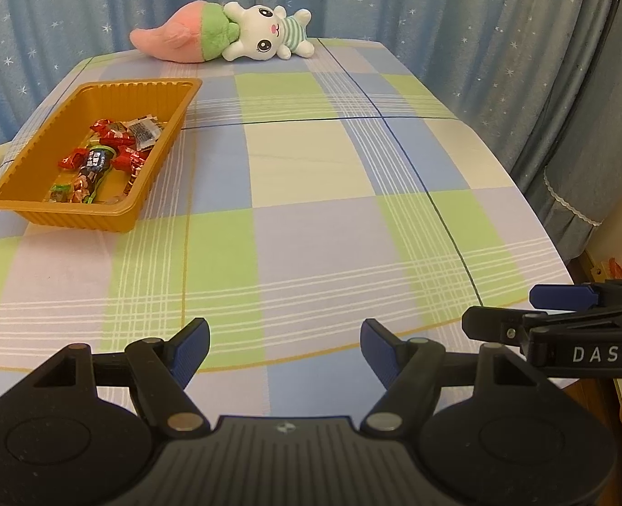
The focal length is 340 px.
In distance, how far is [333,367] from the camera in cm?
27.1

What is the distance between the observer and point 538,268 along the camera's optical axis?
35.4 centimetres

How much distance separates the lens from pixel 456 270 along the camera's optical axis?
34.3cm

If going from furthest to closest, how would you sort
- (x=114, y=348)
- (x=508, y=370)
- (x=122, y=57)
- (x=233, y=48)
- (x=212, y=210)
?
(x=122, y=57), (x=233, y=48), (x=212, y=210), (x=114, y=348), (x=508, y=370)

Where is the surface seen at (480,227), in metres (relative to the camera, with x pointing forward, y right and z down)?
(0.386, 0.212, -0.029)

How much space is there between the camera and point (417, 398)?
0.229 feet

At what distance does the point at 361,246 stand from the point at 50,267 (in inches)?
13.38

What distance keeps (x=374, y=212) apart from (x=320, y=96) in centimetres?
27.1

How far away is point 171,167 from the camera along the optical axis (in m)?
0.398

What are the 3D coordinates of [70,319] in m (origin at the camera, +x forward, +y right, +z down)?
(0.261, -0.228, 0.066)

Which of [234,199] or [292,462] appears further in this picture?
[234,199]

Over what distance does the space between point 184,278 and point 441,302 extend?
25.1cm

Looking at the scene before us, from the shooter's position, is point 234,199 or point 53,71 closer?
point 234,199

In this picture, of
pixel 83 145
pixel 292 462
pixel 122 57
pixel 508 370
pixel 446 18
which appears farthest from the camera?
pixel 446 18

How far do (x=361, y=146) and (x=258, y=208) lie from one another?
18.7 cm

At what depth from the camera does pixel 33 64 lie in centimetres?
61.5

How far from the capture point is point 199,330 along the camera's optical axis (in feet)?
0.419

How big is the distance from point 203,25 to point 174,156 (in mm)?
314

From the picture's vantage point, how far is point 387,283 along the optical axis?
326 millimetres

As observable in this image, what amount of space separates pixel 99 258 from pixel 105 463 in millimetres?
323

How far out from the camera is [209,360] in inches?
10.33

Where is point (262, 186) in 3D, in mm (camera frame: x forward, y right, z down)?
(390, -56, -78)

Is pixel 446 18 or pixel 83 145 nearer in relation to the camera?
pixel 83 145
